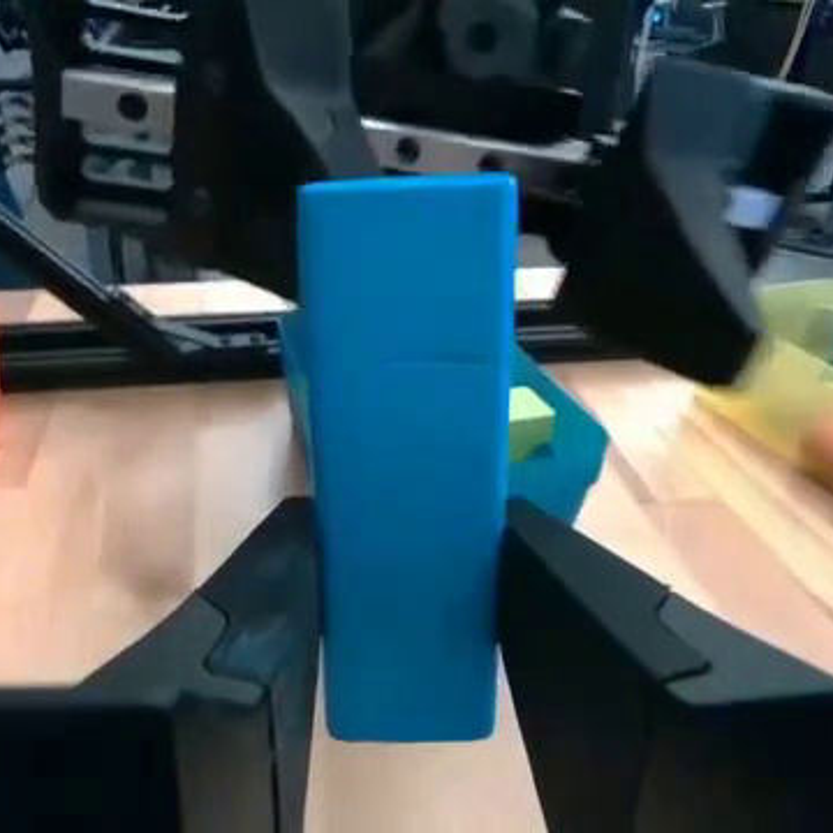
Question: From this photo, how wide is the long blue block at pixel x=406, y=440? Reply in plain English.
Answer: The physical width of the long blue block at pixel x=406, y=440 comes out to 25 millimeters.

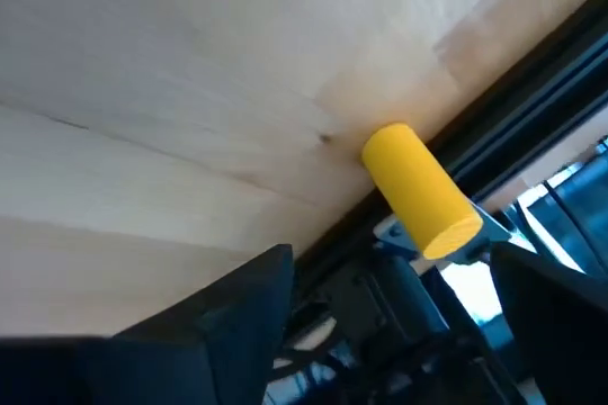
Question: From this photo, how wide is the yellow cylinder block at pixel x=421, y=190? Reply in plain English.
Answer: The physical width of the yellow cylinder block at pixel x=421, y=190 comes out to 30 millimeters.

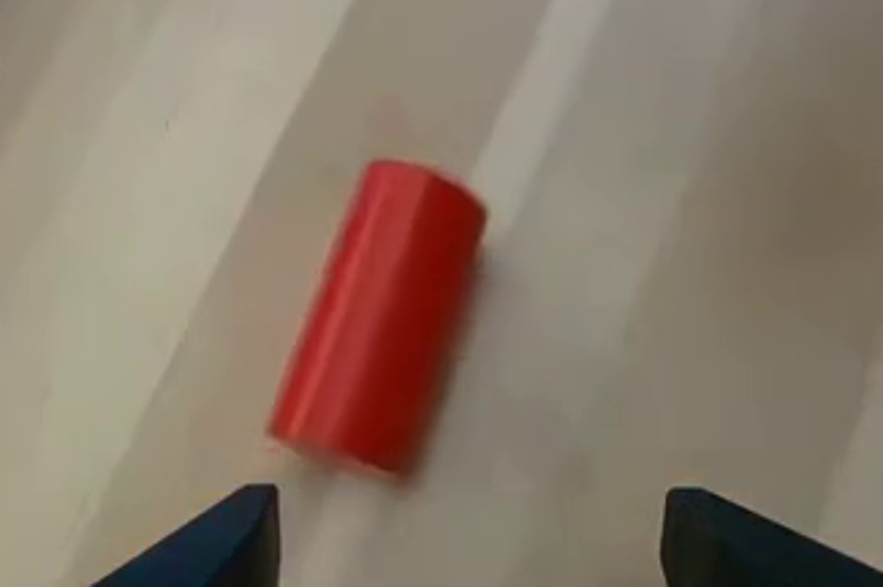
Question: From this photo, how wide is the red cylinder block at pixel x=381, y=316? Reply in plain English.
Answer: The physical width of the red cylinder block at pixel x=381, y=316 comes out to 30 millimeters.

